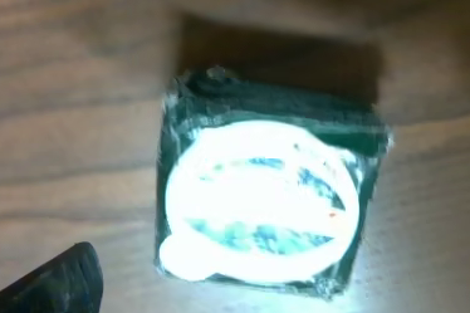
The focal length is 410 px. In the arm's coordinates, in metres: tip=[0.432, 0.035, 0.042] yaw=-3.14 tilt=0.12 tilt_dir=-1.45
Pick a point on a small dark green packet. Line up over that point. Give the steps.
Small dark green packet: at (265, 199)
Where the gripper would land: (282, 233)
Gap right in the image ≈ -0.004 m
Gap up in the image ≈ 0.010 m
Image right, in the arm's axes = (cos(yaw), sin(yaw)) = (cos(-3.14), sin(-3.14)) = (-1.000, -0.002)
Image up, in the arm's axes = (-sin(yaw), cos(yaw)) = (0.002, -1.000)
Move = gap right × image right + gap up × image up = -0.004 × (-1.000, -0.002) + 0.010 × (0.002, -1.000) = (0.004, -0.010) m
New position = tip + move = (0.432, 0.035) + (0.004, -0.010) = (0.436, 0.025) m
Distance to move = √(0.004² + (-0.010)²) = 0.011 m
Lined up already (within 0.02 m)? 0.011 < 0.02, so yes
